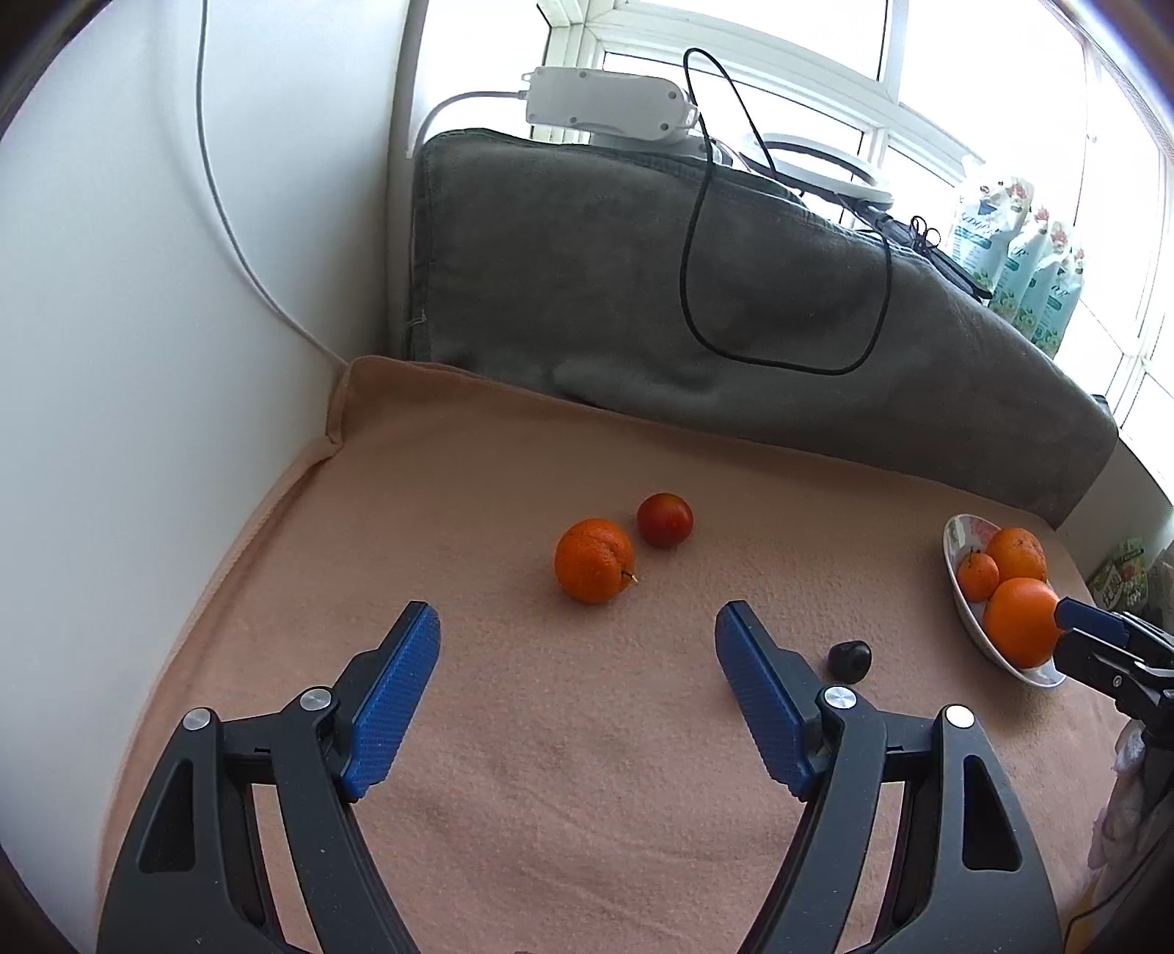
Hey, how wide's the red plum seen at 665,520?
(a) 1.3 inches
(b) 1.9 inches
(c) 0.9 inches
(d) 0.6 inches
a
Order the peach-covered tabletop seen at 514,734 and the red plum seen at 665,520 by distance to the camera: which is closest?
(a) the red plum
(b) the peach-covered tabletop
b
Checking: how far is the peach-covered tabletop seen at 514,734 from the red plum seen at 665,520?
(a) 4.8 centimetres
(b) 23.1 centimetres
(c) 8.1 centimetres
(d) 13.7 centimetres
d
